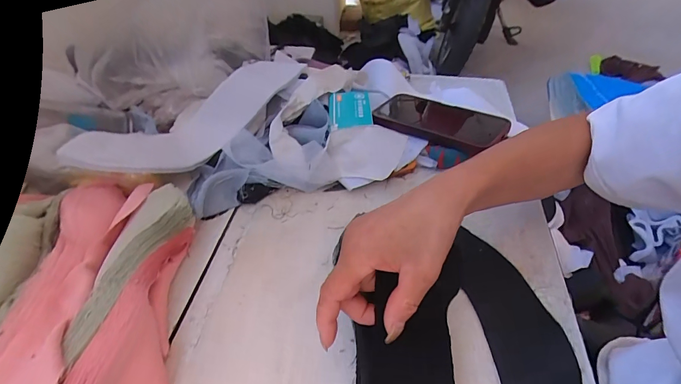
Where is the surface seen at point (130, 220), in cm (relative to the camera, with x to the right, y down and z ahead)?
(-19.8, 2.7, 33.9)

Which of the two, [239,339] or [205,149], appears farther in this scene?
[205,149]

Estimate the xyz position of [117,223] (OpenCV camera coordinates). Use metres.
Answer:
(-0.204, 0.029, 0.329)

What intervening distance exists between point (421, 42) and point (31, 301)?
148.2 cm

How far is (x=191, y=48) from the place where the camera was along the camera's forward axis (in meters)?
0.477

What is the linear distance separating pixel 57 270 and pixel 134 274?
6.3cm

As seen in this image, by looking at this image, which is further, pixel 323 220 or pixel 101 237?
pixel 323 220

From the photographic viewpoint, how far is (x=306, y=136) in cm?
43.9

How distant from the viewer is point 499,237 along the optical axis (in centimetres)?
37.2

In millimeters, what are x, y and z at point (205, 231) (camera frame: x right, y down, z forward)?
(-145, 42, 385)

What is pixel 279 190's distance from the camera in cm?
41.9

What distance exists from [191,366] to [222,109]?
316 mm

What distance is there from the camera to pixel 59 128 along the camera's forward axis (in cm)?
37.8

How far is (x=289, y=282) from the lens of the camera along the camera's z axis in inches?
13.45

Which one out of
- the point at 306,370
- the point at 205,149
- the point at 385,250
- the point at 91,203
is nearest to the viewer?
the point at 385,250

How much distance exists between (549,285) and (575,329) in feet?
0.136

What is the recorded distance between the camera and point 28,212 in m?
0.318

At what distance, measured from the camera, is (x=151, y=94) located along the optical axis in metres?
0.488

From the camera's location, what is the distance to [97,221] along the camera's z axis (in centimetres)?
33.7

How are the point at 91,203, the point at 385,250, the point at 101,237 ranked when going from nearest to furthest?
the point at 385,250 < the point at 101,237 < the point at 91,203

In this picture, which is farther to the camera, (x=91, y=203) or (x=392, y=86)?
(x=392, y=86)

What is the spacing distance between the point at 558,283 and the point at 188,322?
338 mm

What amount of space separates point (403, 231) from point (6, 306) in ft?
1.038
